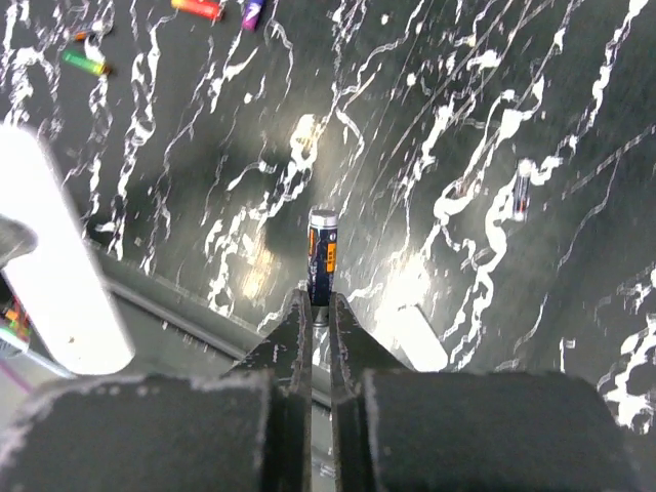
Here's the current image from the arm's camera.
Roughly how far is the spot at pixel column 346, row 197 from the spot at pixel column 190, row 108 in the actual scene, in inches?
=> About 6.4 inches
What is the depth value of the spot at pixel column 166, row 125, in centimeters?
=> About 36.4 centimeters
